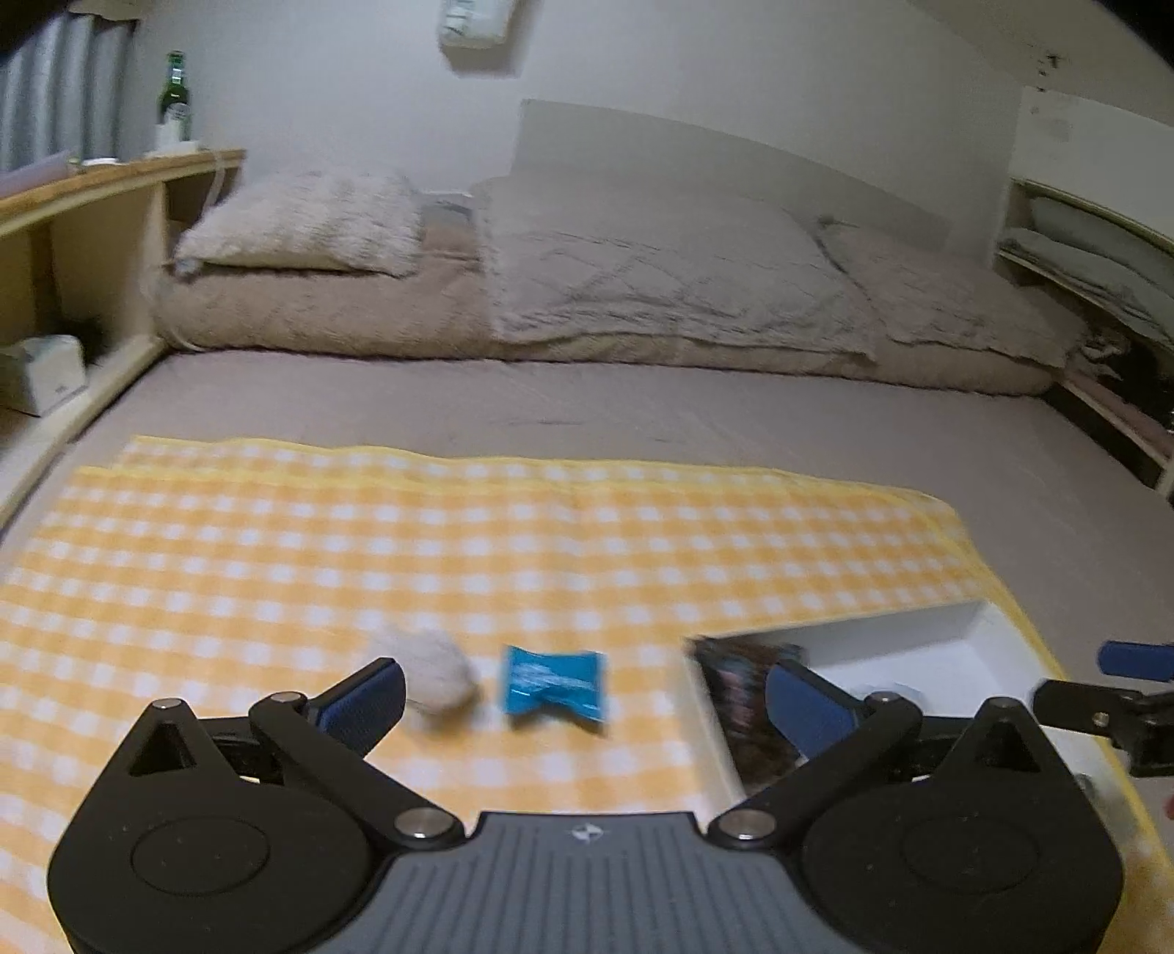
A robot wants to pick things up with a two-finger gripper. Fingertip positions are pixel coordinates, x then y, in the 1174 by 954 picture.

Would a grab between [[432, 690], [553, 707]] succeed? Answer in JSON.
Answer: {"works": false, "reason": "finger_hits_object"}

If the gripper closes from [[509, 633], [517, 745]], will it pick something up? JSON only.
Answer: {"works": true}

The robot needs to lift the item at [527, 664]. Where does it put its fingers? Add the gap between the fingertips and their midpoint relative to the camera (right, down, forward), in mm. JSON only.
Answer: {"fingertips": [[547, 649], [562, 734]], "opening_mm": 67, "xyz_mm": [-20, 99, 344]}

